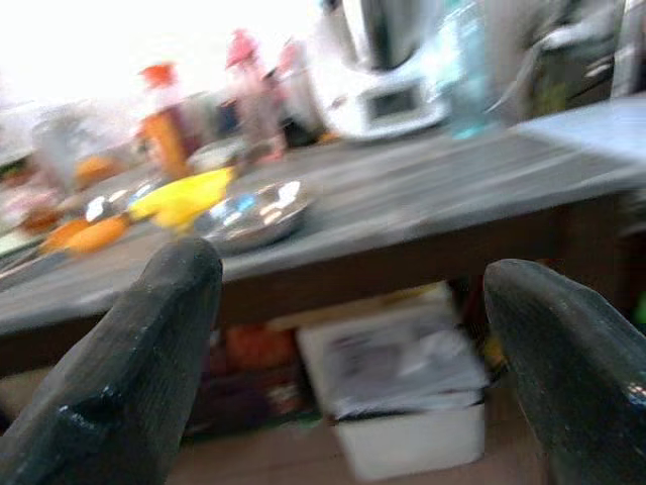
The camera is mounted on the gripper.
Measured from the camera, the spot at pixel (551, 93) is 35 inches away.
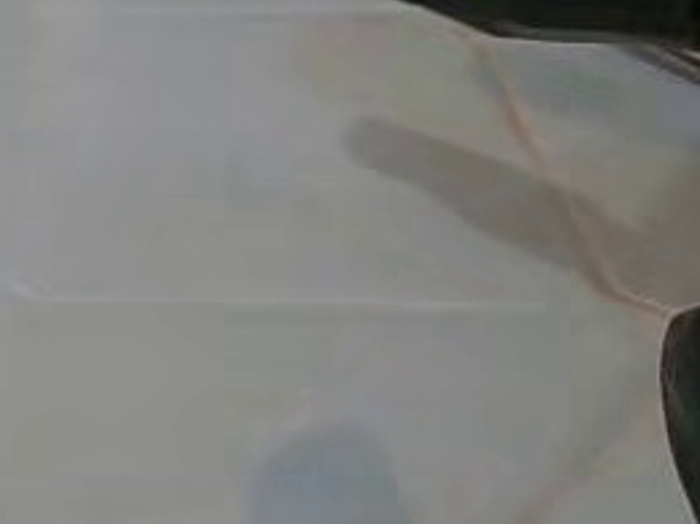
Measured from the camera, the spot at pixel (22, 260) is 8 inches away.
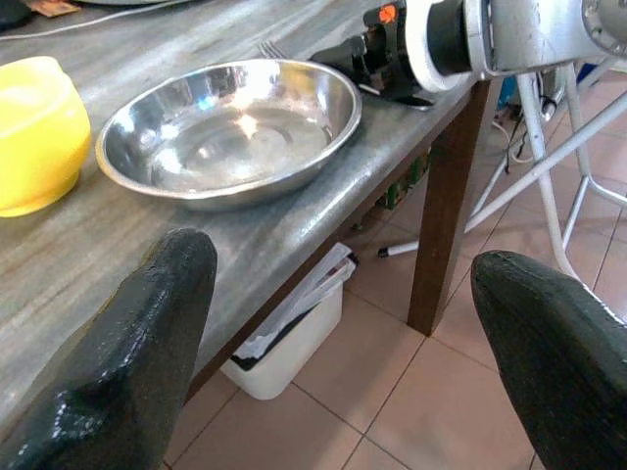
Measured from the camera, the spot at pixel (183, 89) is 11 inches away.
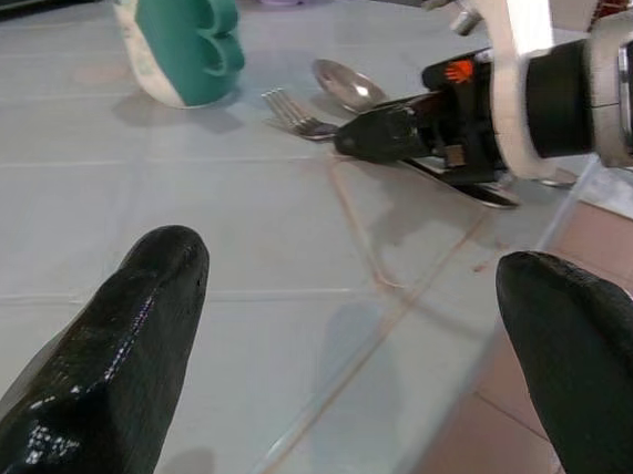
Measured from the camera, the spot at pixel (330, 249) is 8 inches away.
